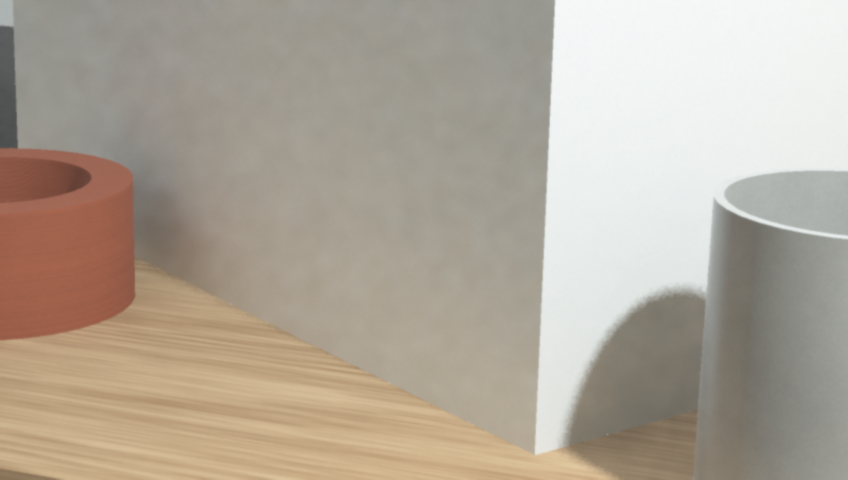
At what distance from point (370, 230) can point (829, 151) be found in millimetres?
161

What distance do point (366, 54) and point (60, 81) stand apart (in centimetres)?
24.1

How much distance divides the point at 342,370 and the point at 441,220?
8.0 centimetres

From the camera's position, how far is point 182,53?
0.711m

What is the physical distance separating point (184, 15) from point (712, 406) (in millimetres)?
295

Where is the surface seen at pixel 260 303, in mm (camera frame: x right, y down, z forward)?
(-63, 24, 690)

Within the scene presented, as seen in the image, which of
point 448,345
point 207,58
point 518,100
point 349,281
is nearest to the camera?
point 518,100

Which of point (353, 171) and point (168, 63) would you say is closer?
point (353, 171)

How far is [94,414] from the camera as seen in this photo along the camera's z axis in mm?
591

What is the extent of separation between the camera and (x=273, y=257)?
2.223 ft

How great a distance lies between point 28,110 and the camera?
835 mm

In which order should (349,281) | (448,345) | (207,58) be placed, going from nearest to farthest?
(448,345)
(349,281)
(207,58)

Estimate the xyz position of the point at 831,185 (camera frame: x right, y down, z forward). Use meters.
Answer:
(0.124, -0.017, 0.547)

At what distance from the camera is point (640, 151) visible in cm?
56.4

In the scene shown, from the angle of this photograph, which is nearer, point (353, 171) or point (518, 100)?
point (518, 100)

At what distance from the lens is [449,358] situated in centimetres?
59.6

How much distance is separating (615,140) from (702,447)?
100 millimetres

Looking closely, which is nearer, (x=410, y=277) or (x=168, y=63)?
(x=410, y=277)

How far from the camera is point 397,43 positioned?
0.594 metres

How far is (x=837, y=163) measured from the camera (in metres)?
0.624

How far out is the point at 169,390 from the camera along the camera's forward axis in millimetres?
614

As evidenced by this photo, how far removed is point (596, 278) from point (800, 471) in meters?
0.103

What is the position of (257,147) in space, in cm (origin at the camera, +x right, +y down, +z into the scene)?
(-6.3, -3.5, 67.6)
